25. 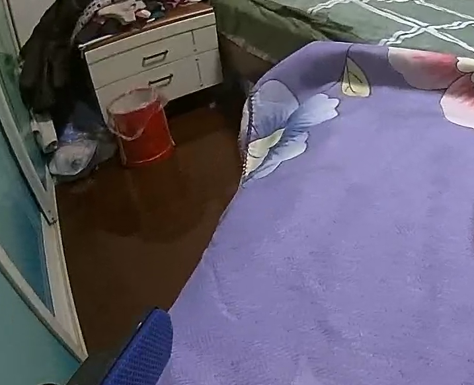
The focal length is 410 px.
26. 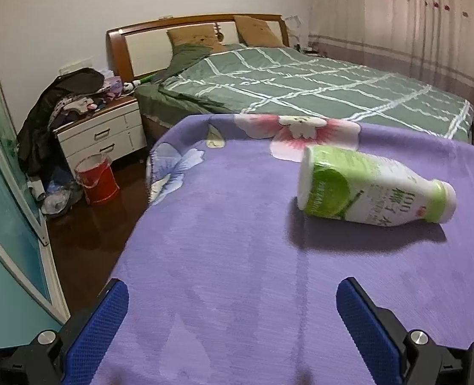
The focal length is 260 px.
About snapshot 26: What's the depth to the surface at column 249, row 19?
approx. 2.14 m
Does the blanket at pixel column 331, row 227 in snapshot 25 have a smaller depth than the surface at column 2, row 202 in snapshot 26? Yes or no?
yes
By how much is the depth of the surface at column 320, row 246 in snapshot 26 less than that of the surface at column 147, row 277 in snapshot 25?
1.00 m
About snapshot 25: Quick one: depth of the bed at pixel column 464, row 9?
approx. 1.13 m
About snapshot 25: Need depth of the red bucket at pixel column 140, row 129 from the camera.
approx. 1.54 m
